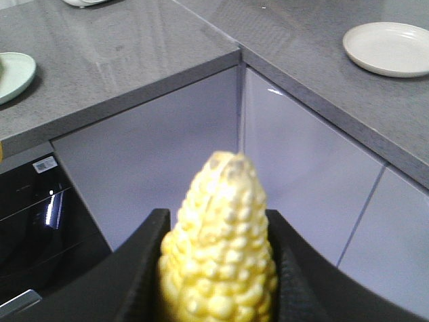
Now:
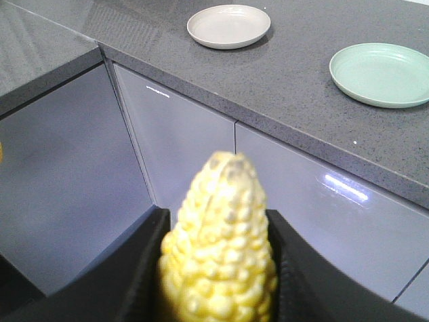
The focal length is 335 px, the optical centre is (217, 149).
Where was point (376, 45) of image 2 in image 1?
out of view
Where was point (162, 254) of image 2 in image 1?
moved
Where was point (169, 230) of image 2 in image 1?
on the gripper
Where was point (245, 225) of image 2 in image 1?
moved
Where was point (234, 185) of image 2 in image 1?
moved
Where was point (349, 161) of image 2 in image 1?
[416, 165]
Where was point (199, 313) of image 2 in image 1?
moved
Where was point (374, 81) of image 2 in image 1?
out of view
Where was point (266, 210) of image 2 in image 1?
on the gripper
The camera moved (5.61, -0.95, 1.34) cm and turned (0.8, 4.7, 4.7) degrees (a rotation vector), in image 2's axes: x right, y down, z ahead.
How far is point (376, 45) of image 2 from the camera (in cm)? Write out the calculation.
In image 1: out of view, so can't triangulate
Estimated depth ≈ 68.5 cm
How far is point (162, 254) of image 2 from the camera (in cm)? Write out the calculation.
In image 1: it moved, so can't triangulate
Estimated depth ≈ 9.8 cm
